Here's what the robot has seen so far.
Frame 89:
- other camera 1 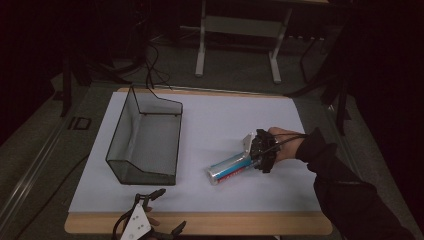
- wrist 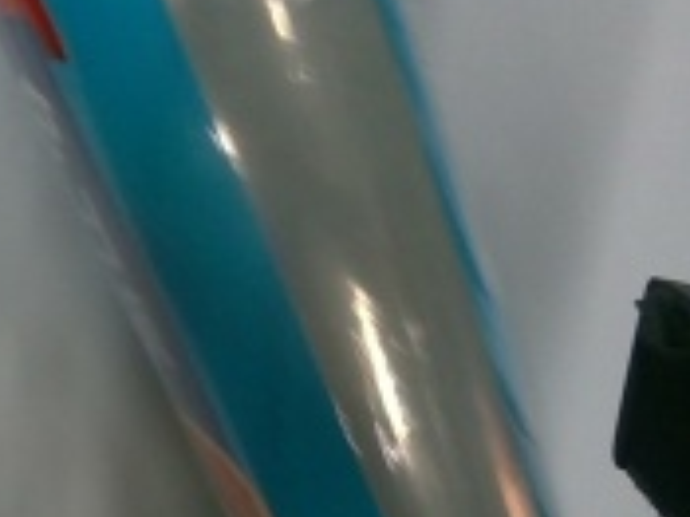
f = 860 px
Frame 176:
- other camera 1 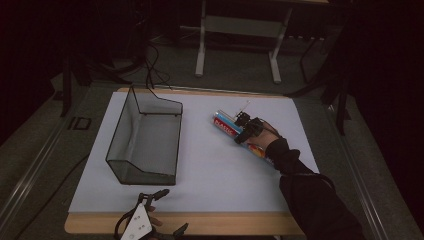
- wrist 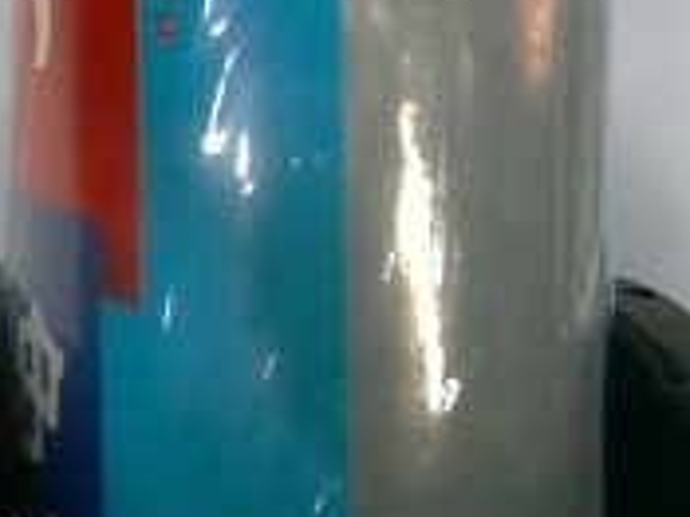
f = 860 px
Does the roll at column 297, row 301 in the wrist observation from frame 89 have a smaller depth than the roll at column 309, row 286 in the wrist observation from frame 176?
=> no
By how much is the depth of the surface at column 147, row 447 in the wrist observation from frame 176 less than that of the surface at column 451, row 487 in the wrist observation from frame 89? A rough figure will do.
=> 6 centimeters
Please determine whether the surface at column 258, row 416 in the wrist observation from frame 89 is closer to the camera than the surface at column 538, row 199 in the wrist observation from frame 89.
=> yes
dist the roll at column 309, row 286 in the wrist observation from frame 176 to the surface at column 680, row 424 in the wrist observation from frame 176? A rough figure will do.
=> 4 centimeters
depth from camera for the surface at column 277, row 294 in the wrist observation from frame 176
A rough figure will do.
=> 6 centimeters
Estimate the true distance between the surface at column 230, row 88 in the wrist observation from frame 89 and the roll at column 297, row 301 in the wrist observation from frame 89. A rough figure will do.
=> 3 centimeters
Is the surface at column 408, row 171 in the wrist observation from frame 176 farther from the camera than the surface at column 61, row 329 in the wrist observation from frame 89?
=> no
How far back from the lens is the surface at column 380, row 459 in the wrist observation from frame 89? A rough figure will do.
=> 12 centimeters
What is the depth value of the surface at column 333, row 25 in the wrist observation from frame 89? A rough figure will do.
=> 10 centimeters
